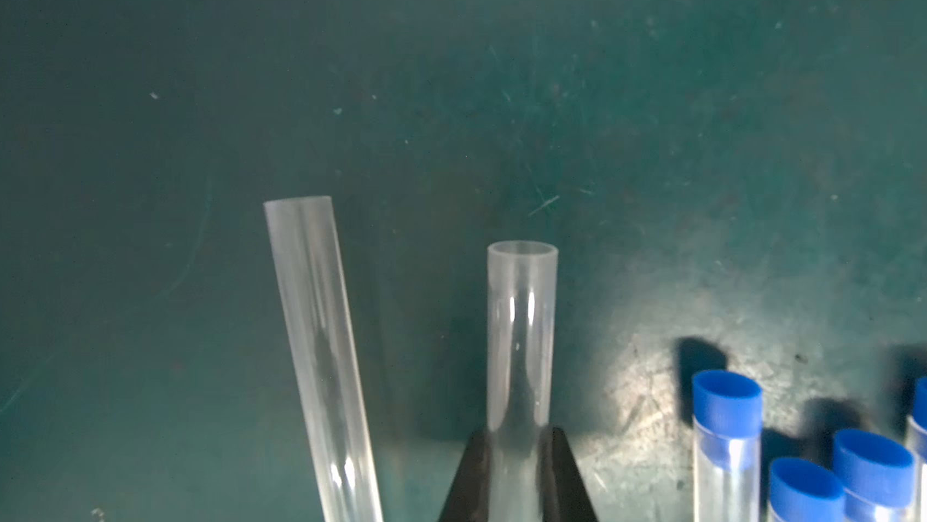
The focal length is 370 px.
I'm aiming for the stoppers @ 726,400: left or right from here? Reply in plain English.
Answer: Confirmed: right.
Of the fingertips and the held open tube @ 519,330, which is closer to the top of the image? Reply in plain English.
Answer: The held open tube @ 519,330 is closer to the top edge than the fingertips.
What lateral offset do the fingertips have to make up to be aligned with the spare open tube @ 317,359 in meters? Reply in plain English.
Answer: From here, 0.053 metres left.
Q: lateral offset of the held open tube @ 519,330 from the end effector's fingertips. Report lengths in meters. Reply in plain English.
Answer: 0.001 metres right or so.
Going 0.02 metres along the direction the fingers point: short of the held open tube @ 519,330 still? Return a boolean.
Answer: False
